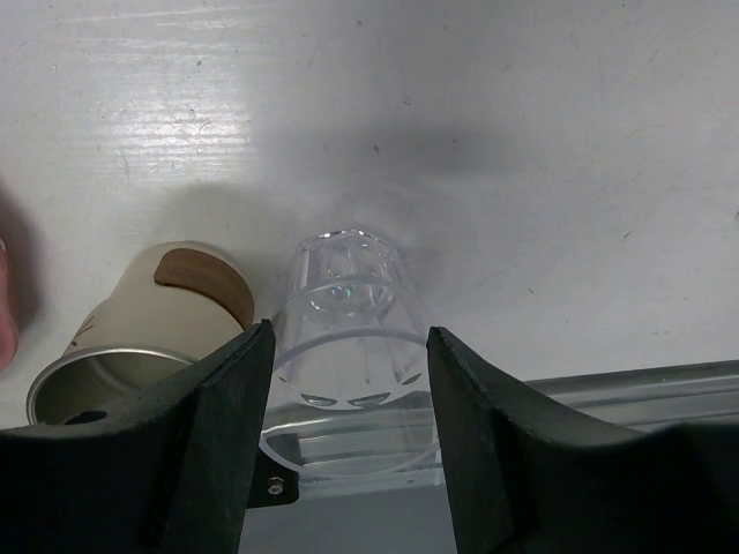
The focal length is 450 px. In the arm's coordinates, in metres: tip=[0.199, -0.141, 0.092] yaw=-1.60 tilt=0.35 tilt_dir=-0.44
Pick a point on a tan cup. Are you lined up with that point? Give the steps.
Tan cup: at (180, 300)
Where the gripper would land: (332, 221)
Gap right in the picture ≈ -0.064 m
Gap up in the picture ≈ -0.009 m
Picture right, in the arm's axes = (cos(yaw), sin(yaw)) = (cos(-1.60), sin(-1.60)) = (-0.029, -1.000)
Picture up, in the arm's axes = (-sin(yaw), cos(yaw)) = (1.000, -0.029)
Move = gap right * picture right + gap up * picture up = -0.064 * (-0.029, -1.000) + (-0.009) * (1.000, -0.029) = (-0.007, 0.064) m
Goal = tip + move = (0.199, -0.141) + (-0.007, 0.064) = (0.192, -0.077) m
Length of the move = sqrt((-0.007)^2 + 0.064^2) = 0.064 m
Lined up (within 0.02 m)? 0.064 >= 0.02, so no
